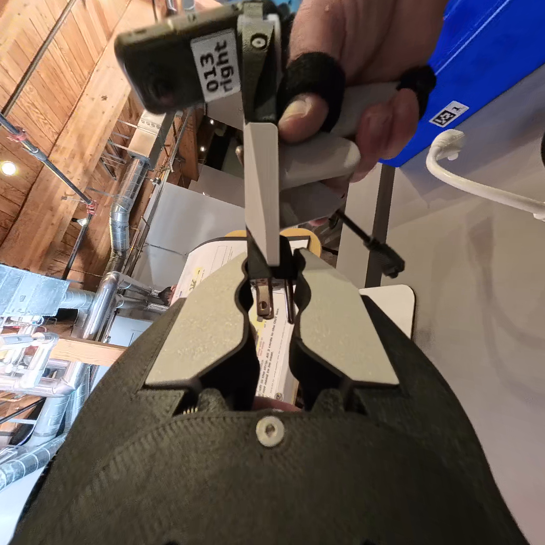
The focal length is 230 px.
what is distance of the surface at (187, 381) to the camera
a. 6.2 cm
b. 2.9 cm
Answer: a
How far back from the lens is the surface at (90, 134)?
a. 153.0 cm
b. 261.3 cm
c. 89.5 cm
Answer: b
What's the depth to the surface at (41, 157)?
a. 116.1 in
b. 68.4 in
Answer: b
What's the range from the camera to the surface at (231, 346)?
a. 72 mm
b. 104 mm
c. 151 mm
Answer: a
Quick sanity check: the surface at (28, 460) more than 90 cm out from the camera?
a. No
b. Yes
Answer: b
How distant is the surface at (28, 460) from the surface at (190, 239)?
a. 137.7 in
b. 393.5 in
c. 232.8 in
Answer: a
